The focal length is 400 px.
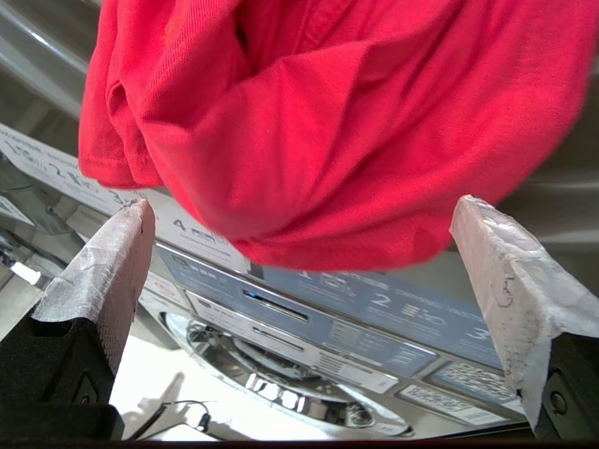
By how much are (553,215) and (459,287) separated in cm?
6.5

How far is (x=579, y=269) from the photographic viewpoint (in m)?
0.188

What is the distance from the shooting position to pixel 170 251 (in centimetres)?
38.1

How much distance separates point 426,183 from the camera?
0.158 meters

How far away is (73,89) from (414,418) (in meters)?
0.592

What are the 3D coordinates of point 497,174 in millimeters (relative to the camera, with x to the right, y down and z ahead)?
(73, -19, 155)

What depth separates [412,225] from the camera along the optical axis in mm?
173

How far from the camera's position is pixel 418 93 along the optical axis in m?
0.144

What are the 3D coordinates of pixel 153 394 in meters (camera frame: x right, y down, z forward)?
(-0.485, 0.565, 1.320)

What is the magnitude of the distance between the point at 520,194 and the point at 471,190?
4.4 cm

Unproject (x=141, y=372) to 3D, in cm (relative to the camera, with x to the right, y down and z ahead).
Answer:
(-54.9, 51.3, 137.3)

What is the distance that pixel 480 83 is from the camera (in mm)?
144

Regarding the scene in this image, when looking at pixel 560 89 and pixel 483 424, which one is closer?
pixel 560 89

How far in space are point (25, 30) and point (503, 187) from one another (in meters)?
0.268

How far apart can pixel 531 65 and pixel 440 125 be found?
33 millimetres

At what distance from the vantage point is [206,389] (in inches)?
53.65

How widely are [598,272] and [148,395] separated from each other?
140.9 cm

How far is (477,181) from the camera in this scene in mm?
157

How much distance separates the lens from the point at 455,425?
549 millimetres

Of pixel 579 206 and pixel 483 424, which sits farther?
pixel 483 424
